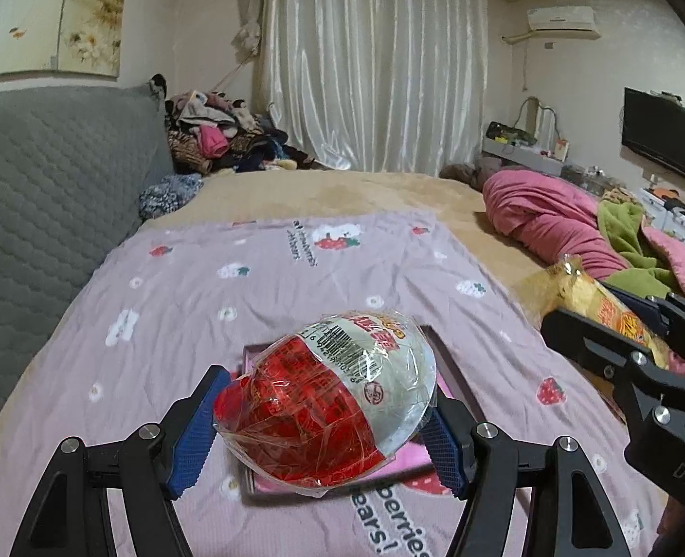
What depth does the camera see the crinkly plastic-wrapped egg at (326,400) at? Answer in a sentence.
The depth of the crinkly plastic-wrapped egg at (326,400) is 7.2 centimetres.
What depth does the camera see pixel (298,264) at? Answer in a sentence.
The depth of pixel (298,264) is 67.4 centimetres.
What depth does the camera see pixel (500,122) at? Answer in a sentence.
The depth of pixel (500,122) is 268.8 centimetres.
